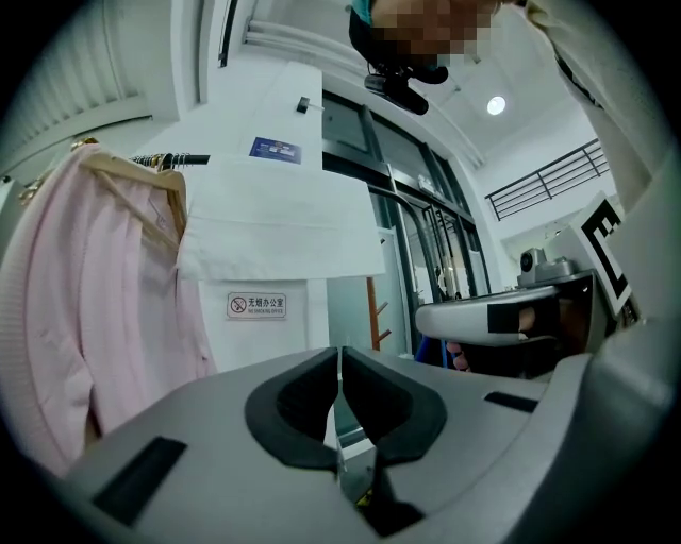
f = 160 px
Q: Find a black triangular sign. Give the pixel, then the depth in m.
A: This image doesn't seem to have a black triangular sign in it.
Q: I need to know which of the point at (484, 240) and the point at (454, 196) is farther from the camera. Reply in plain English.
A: The point at (454, 196), by depth.
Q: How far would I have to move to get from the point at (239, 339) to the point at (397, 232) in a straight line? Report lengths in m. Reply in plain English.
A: 1.6 m or so.
